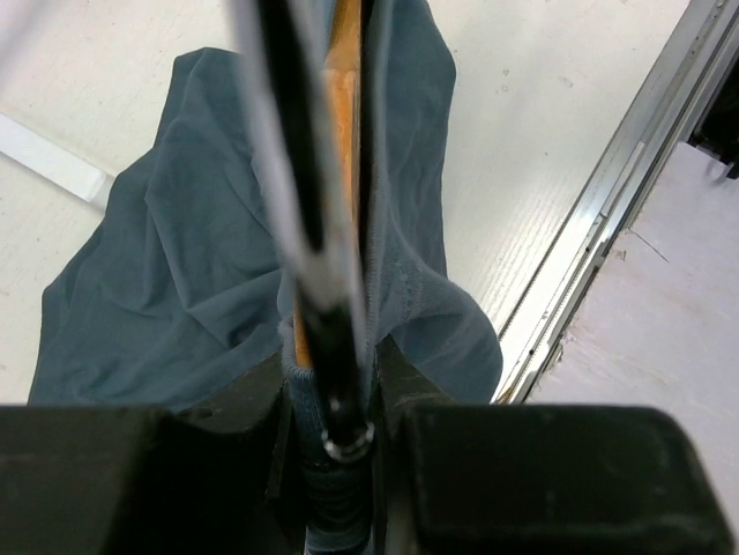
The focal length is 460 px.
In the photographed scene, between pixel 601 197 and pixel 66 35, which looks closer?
pixel 601 197

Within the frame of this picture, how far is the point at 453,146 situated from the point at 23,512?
0.395 metres

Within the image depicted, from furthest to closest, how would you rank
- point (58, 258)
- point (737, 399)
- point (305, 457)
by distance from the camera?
point (58, 258)
point (737, 399)
point (305, 457)

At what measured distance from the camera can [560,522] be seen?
0.029m

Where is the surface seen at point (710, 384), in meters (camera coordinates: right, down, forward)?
(0.278, 0.081, 0.356)

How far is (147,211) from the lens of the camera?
365mm

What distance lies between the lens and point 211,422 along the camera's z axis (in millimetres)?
70

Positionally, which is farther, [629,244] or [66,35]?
[66,35]

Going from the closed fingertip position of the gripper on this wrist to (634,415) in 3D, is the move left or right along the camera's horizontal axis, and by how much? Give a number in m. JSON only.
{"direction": "right", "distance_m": 0.027}

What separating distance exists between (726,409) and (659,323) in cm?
8.3

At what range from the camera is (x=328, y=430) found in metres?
0.083

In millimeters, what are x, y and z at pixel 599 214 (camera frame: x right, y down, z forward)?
(200, -56, 377)

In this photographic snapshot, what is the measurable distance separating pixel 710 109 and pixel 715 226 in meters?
0.099

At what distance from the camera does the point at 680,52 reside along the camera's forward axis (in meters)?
0.391

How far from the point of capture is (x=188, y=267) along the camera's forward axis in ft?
1.179

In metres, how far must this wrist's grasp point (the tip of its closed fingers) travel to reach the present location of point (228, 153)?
0.270

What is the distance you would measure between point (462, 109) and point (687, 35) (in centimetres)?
20.8

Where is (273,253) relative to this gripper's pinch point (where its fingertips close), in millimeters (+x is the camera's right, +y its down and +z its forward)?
(-66, -40, 220)

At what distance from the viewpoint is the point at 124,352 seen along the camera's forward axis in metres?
0.371

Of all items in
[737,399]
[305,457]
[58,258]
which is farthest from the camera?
[58,258]

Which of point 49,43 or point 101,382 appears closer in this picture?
point 101,382

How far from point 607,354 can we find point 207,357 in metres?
0.322

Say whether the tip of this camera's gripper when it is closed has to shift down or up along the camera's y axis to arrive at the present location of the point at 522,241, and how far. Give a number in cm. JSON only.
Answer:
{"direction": "up", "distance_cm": 5.1}

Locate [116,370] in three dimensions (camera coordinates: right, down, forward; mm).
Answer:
(-200, 72, 367)

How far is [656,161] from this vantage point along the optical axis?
0.382 meters

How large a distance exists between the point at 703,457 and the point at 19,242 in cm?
59.7

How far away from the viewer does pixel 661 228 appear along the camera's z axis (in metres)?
0.371
